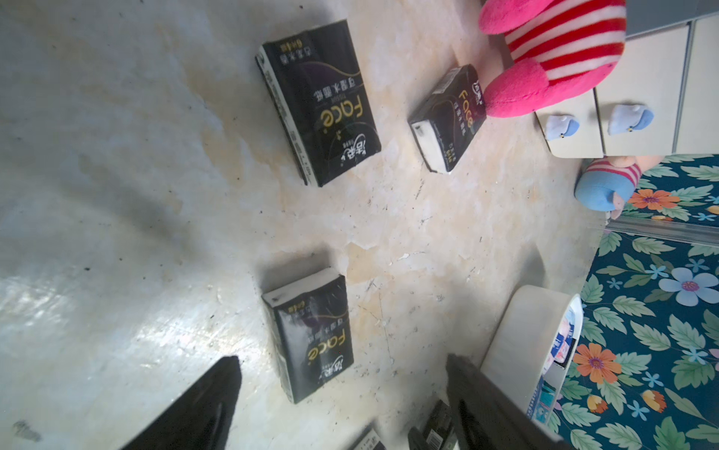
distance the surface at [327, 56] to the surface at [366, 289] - 14 centimeters.
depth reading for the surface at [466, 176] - 25 centimeters.
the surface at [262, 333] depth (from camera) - 15 centimeters.
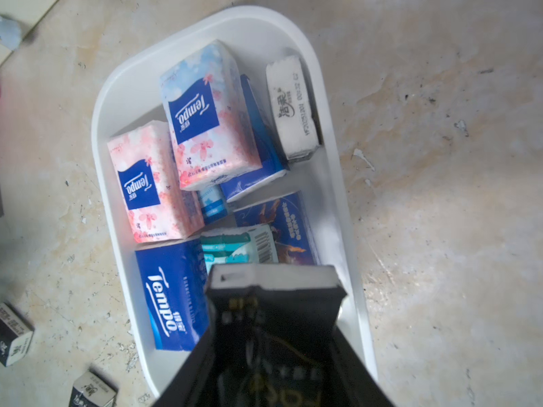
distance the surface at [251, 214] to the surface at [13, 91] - 35 centimeters.
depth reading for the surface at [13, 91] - 27 centimeters.
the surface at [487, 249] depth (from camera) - 16 centimeters.
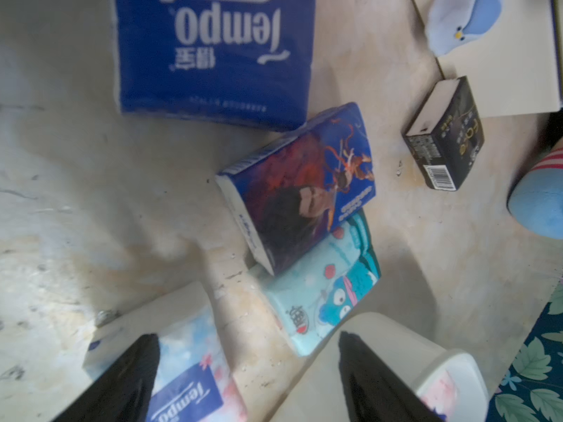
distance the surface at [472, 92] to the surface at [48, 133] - 26 centimeters.
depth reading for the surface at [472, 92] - 19 centimeters.
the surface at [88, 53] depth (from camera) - 8 centimeters.
